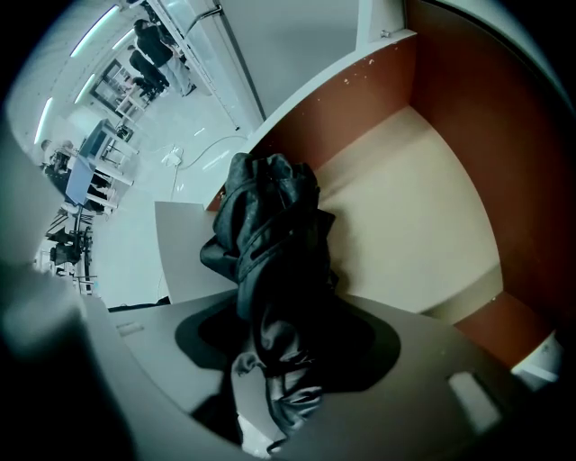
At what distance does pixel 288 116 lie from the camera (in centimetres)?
9.1

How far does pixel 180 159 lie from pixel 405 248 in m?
1.551

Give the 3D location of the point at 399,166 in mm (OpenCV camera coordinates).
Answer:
(128, -70, 123)

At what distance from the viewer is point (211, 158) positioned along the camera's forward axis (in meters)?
0.878

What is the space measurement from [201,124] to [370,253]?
1.570 meters

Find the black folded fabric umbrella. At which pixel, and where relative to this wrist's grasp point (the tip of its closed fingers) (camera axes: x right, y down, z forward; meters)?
(269, 225), offset (-0.004, -0.054, -0.028)

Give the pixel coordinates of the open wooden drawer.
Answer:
(365, 91)

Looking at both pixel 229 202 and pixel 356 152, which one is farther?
pixel 356 152

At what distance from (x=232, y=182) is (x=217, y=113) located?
53.48 inches

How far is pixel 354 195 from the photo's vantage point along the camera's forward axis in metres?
0.154

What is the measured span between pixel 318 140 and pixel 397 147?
3.84 inches

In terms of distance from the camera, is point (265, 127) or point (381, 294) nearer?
point (265, 127)

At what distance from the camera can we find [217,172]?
852 mm

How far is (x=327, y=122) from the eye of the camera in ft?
0.353

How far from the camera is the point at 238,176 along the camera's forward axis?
3.39 inches

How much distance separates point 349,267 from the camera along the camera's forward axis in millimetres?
160

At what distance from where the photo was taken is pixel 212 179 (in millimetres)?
858

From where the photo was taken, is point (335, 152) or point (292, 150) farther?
point (335, 152)

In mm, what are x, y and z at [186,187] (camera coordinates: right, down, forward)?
(-817, -312, 920)
